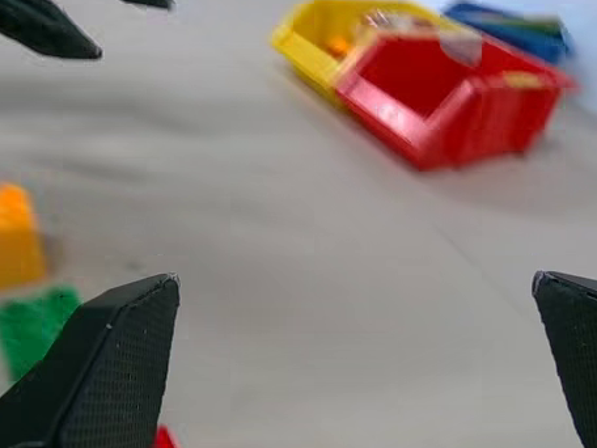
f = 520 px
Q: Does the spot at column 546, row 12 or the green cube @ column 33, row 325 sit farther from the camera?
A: spot at column 546, row 12
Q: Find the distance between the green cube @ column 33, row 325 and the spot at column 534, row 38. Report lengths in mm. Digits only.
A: 563
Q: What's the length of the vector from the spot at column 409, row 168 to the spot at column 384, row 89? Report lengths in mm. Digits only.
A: 99
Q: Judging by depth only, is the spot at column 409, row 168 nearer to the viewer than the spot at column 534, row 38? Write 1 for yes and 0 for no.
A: 1
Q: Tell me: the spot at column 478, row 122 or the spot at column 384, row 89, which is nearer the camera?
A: spot at column 478, row 122
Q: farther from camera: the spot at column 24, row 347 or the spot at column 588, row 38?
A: spot at column 588, row 38
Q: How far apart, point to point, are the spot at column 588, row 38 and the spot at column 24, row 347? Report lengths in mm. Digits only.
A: 677
